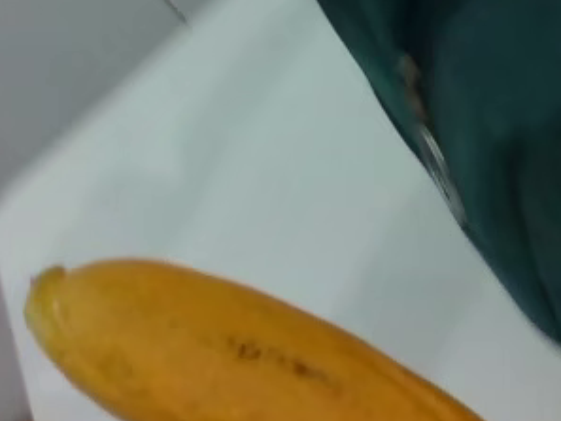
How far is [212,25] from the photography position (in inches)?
29.63

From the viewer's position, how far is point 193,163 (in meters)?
0.656

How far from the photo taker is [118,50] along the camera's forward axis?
1585 mm

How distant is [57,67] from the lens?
5.153ft

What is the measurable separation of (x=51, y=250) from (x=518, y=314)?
333 millimetres

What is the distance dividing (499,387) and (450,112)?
0.155 meters

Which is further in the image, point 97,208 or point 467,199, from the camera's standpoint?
point 97,208

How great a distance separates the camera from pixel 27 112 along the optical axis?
1590mm

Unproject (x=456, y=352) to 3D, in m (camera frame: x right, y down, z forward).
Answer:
(0.068, 0.055, 0.448)

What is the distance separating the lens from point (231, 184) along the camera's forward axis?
617 millimetres

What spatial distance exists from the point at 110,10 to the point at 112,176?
0.896m

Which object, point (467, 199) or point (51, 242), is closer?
point (467, 199)

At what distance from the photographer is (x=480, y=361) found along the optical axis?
1.437ft

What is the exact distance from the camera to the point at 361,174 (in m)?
0.555

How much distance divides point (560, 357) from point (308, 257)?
15.3 centimetres

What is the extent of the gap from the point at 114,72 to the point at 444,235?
116.4cm

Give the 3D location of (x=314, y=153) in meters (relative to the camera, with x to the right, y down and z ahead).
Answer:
(0.018, -0.029, 0.590)

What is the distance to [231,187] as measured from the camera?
61.5 centimetres

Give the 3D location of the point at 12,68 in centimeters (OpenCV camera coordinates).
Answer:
(-36.2, -19.2, 155.3)

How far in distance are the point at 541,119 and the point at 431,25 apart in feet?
0.151
